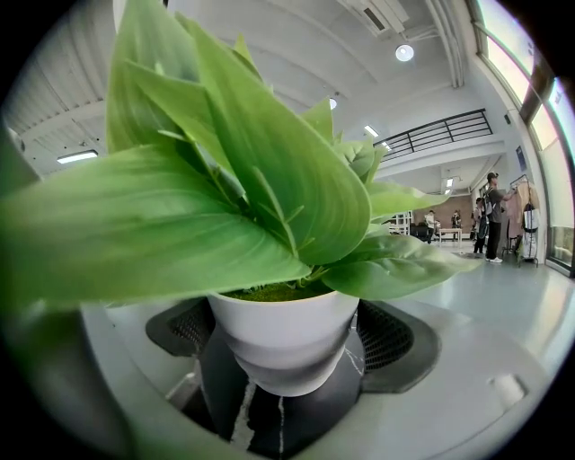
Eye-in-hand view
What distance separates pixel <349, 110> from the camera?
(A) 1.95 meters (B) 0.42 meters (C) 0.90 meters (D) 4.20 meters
(D)
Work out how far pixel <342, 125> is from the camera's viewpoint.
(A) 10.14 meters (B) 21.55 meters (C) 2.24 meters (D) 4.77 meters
(D)
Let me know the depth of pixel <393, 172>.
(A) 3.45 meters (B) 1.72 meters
(A)
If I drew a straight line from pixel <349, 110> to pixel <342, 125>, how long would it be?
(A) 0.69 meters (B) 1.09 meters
(A)
